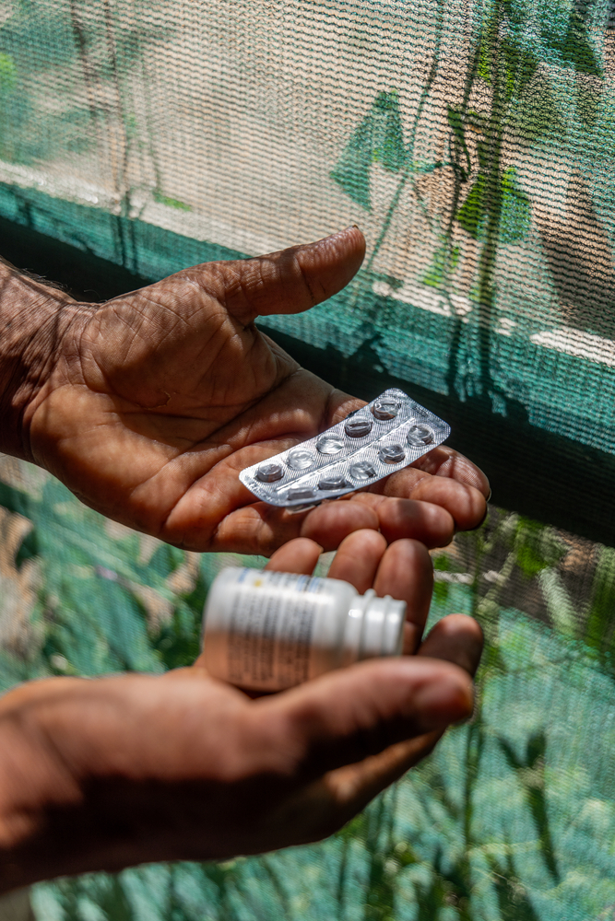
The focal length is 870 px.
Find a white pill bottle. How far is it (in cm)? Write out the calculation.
Pixel: (292, 628)
Opposite edges: (204, 630), (403, 624)
Size in the image = √((403 - 204)² + (630 - 624)²) = 199 px
Actual size ≈ 7.2 cm
Depth = focal length · actual size / size in the image = 870 · 7.2 / 199 = 31.5 cm
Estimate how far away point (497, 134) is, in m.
0.46
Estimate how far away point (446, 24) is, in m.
0.45
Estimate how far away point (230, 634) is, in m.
0.31
